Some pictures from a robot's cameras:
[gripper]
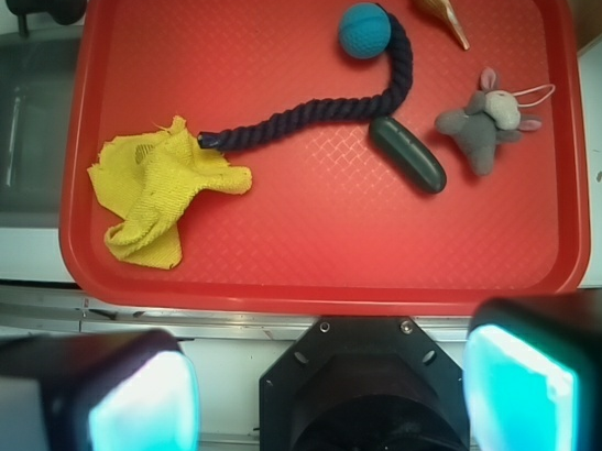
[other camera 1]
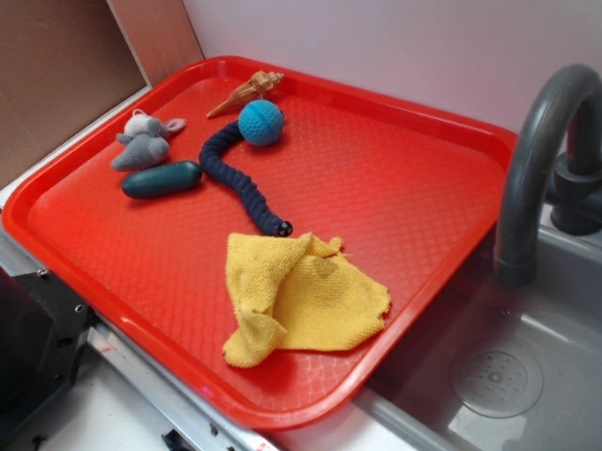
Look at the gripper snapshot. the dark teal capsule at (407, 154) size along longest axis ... 7.2 centimeters
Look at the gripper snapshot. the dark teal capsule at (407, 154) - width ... 2.4 centimeters
